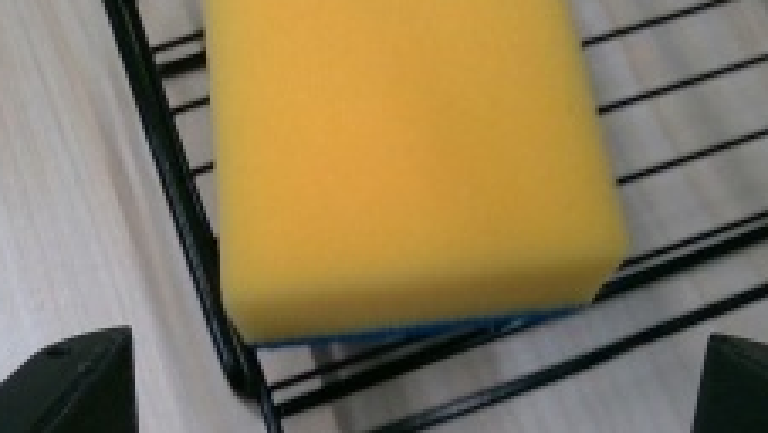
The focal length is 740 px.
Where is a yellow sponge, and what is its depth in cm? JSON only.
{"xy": [417, 208], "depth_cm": 12.5}
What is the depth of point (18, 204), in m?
0.203
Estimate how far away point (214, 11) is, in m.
0.141
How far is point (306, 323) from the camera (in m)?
0.129
